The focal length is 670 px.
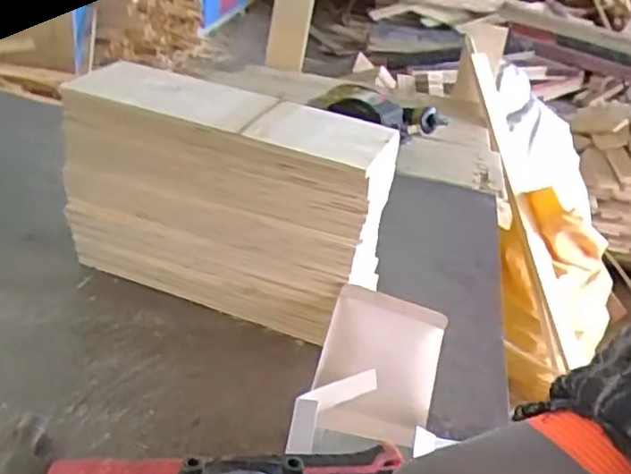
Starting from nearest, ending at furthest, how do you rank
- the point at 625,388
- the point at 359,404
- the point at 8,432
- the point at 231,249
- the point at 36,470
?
the point at 625,388 < the point at 36,470 < the point at 8,432 < the point at 359,404 < the point at 231,249

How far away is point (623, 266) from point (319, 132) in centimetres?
196.0

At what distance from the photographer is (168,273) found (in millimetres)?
784

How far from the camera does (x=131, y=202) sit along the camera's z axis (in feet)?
2.498

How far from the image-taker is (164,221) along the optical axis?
2.490 ft

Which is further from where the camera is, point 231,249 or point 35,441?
point 231,249

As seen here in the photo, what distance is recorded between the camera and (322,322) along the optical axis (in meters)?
0.738

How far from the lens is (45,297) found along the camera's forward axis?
2.496ft

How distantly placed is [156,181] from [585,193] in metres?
1.840

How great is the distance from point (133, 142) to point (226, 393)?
0.940 feet

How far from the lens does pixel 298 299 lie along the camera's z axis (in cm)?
73.9

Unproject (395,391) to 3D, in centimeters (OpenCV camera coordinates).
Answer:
(8.0, 15.5, 67.1)

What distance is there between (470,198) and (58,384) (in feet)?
2.351

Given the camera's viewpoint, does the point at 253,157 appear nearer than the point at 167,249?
Yes

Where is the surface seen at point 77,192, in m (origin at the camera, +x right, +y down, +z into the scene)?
(-0.279, -0.052, 0.783)

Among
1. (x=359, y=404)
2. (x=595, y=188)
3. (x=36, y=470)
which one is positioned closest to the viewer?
(x=36, y=470)

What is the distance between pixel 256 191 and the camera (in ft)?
2.307

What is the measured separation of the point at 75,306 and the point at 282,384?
0.838 feet

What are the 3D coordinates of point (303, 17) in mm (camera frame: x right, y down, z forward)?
(-30, -552, 1681)

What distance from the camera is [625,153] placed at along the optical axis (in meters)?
2.419

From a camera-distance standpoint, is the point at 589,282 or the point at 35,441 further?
the point at 589,282

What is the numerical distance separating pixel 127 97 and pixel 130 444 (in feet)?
1.284

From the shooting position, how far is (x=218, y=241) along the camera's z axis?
29.39 inches
